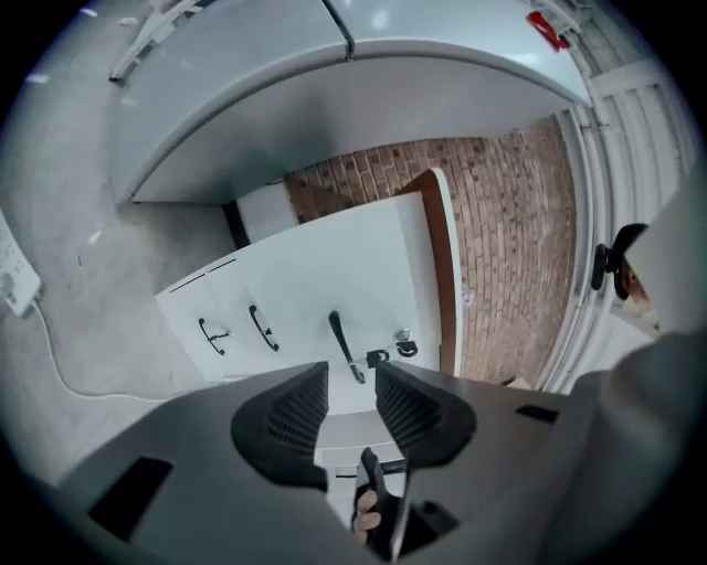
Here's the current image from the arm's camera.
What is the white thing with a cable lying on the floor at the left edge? A power strip
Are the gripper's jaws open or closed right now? The gripper's jaws are open, with a gap between them.
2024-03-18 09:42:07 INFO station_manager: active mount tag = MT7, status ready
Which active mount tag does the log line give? The active mount tag is MT7.
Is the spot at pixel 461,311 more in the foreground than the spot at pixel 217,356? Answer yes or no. Yes
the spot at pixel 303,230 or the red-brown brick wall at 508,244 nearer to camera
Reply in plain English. Pretty sure it's the spot at pixel 303,230.
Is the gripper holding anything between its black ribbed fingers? No, there is nothing held between the gripper's fingers.
